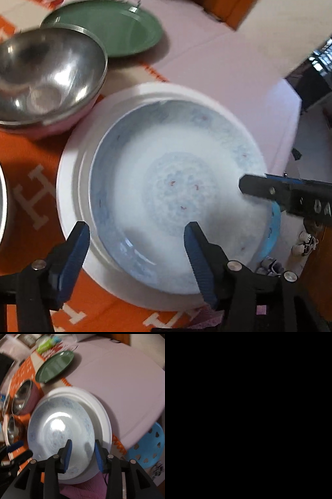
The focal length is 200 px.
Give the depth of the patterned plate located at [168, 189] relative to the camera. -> 18.9 cm
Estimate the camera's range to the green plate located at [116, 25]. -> 24.6 cm
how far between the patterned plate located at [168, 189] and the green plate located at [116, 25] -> 25.4 cm
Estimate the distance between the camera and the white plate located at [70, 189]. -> 14.5 cm
